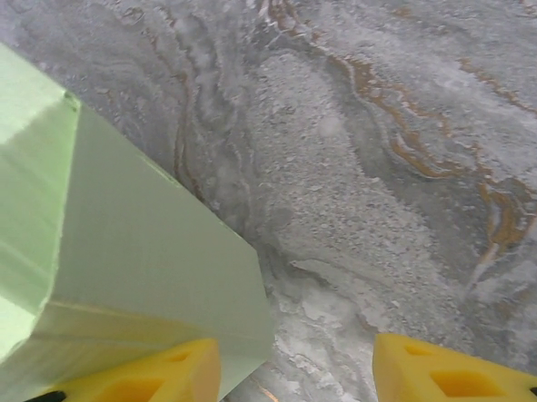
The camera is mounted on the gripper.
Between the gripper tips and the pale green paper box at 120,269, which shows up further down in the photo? The gripper tips.
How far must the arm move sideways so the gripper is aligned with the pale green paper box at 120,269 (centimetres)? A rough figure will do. 4 cm to the left.
